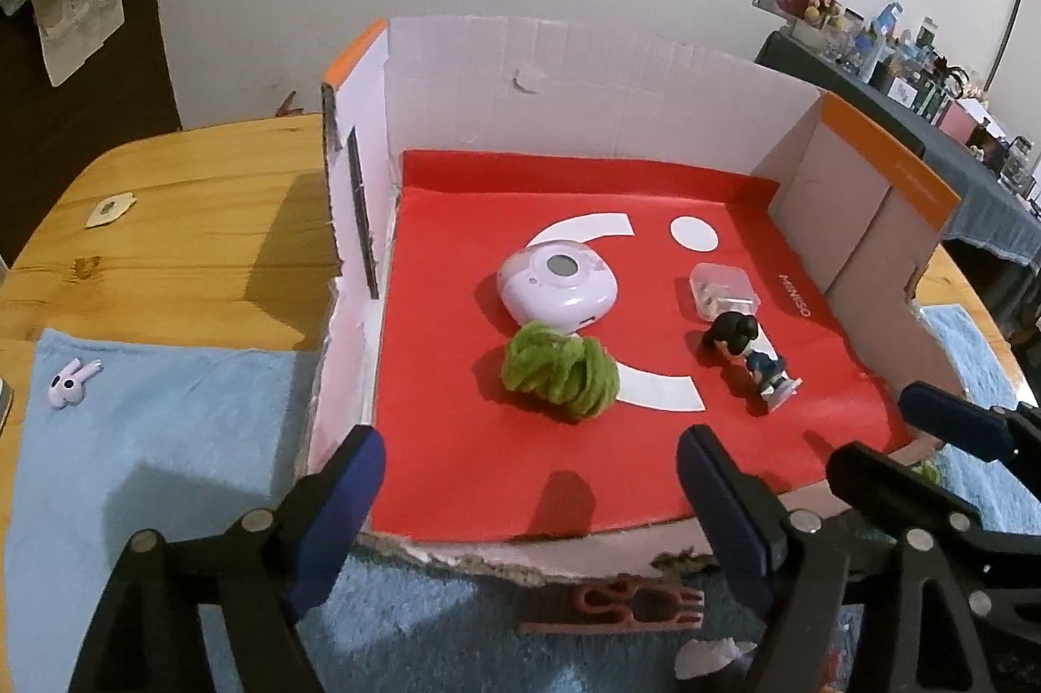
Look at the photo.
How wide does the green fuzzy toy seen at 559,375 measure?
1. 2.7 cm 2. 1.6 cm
1.
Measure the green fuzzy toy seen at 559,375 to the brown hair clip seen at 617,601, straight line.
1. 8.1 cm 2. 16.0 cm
1.
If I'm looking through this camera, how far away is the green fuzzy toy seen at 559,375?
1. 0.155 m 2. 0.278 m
1.
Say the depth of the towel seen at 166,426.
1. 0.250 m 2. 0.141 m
2.
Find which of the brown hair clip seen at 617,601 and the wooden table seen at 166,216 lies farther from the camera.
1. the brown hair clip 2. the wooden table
2.
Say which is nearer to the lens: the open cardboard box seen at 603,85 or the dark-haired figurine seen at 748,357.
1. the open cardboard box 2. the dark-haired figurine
2.
